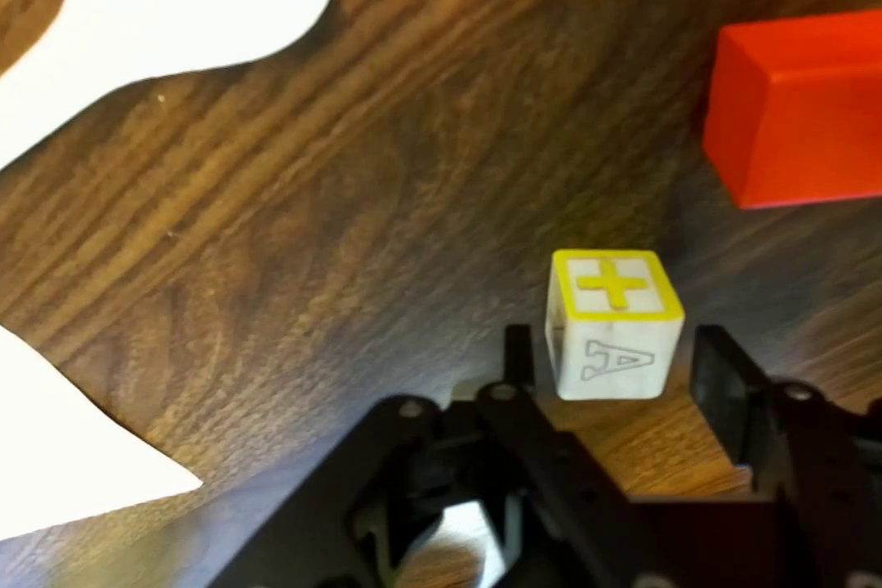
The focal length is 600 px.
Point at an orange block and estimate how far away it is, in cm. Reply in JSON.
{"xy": [833, 122], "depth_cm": 11.2}
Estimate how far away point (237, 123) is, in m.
0.136
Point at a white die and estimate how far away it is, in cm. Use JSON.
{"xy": [615, 327], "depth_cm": 14.0}
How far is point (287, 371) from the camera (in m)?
0.192
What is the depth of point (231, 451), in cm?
21.8
